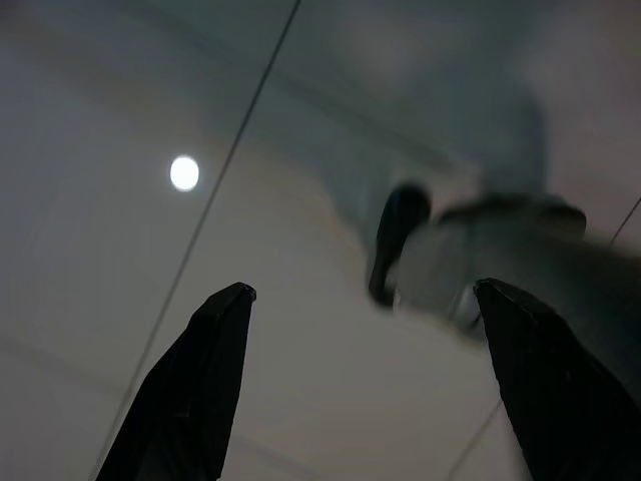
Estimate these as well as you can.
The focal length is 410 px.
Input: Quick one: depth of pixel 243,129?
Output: 57.8 centimetres, roughly.
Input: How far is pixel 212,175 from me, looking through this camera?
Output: Somewhere near 59.1 centimetres.
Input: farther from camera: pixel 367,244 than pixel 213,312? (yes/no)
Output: Yes
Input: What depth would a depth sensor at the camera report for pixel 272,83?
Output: Its depth is about 56.4 centimetres.
